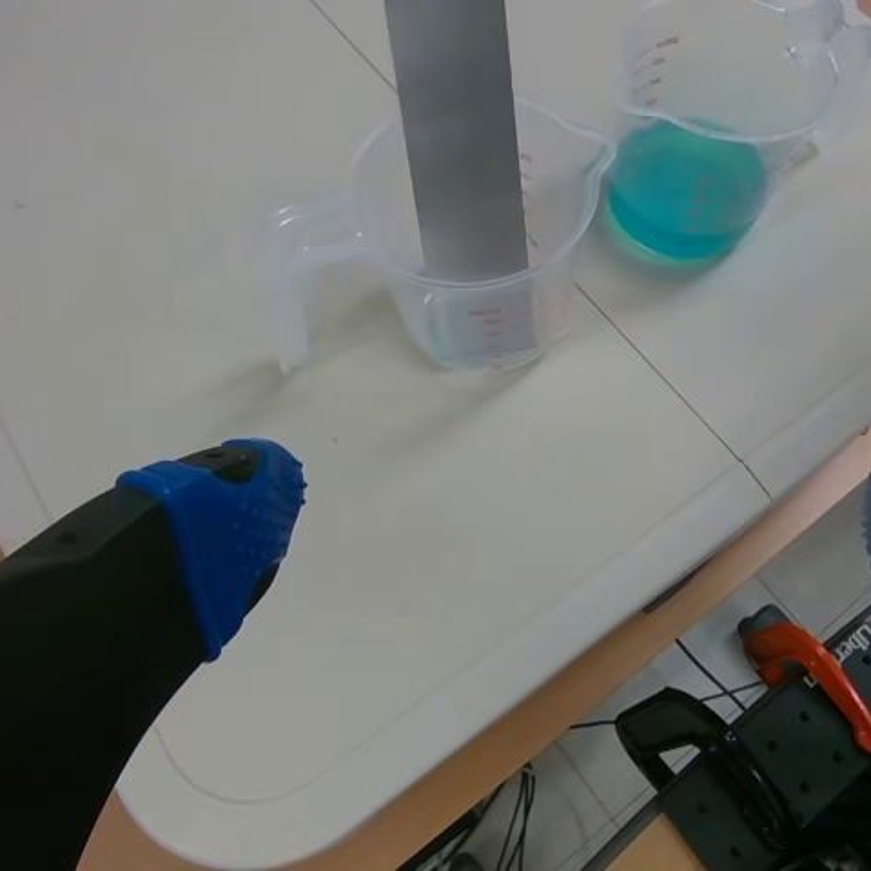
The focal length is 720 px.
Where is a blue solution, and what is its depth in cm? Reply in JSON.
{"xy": [686, 191], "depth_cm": 31.8}
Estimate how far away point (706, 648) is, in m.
1.181
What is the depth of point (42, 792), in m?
0.069
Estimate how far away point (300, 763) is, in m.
0.260
